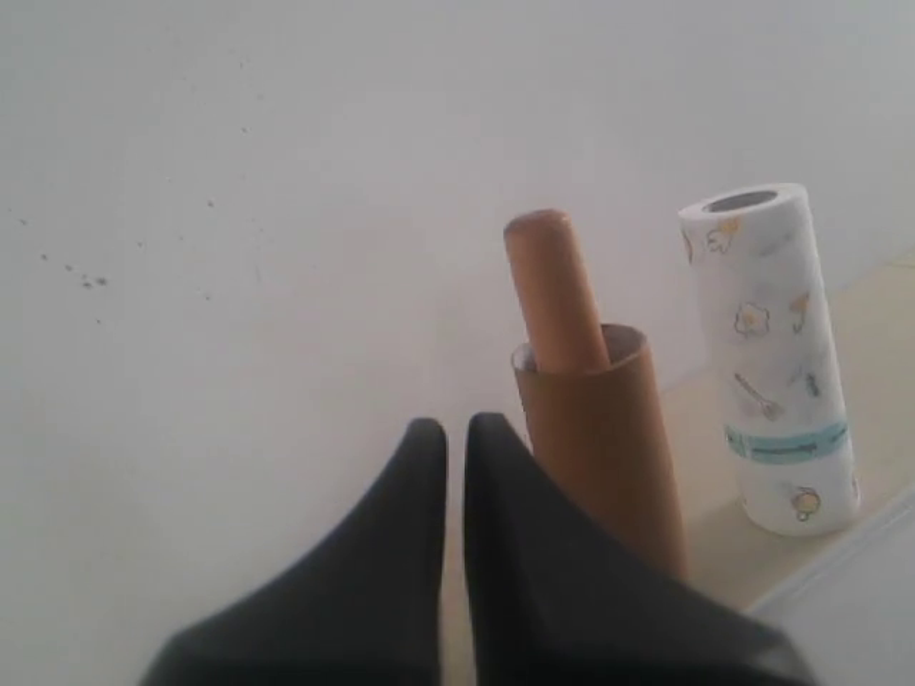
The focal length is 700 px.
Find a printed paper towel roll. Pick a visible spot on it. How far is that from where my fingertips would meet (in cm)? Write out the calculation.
Where the fingertips would meet: at (464, 498), depth ≈ 12.0 cm
Printed paper towel roll: at (748, 236), depth ≈ 45.5 cm
Forward = object depth − fingertip depth = 45.5 − 12.0 = 33.5 cm
Right of the fingertips ≈ 18.7 cm
Down from the fingertips ≈ -8.0 cm
Distance = √(forward² + right² + down²) = √(33.5² + 18.7² + (-8.0)²) = 39.2 cm
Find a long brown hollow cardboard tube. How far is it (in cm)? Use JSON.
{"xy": [595, 425], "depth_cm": 24.1}
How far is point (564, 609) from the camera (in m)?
0.061
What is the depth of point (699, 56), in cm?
71.2
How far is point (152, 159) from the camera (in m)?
0.496
